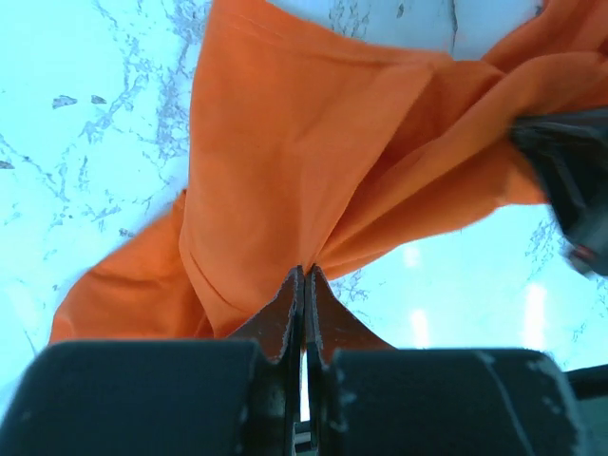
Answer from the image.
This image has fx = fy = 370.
> how much behind the orange cloth @ (275,180) is pixel (373,292)
[A] 5.0 in
[B] 2.3 in
[B]
> Check the photo: how much farther is pixel (500,346) than pixel (46,37)?
[A] 2.5 in
[B] 7.0 in
[C] 4.2 in
[C]
> Need to know the nearer one: pixel (549,189) or pixel (41,227).
[A] pixel (41,227)
[B] pixel (549,189)
[B]
> What is the distance between pixel (373,292) and pixel (220,299), measured point to point?
[A] 2.4 in
[B] 0.6 in
[C] 1.2 in
[D] 4.7 in
[D]
> From where this photo was taken, how far away is pixel (362,229)?
[A] 9.1 in
[B] 4.8 in
[C] 17.0 in
[D] 31.9 in
[A]
